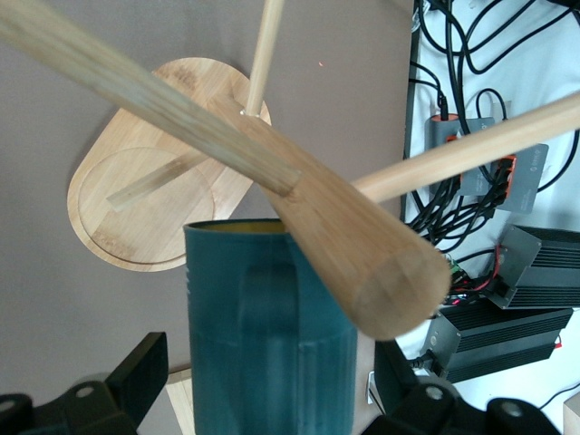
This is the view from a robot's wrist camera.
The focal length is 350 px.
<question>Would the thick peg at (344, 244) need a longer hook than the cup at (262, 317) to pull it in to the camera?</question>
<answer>no</answer>
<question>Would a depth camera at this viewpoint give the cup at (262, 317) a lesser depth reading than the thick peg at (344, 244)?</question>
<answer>no</answer>
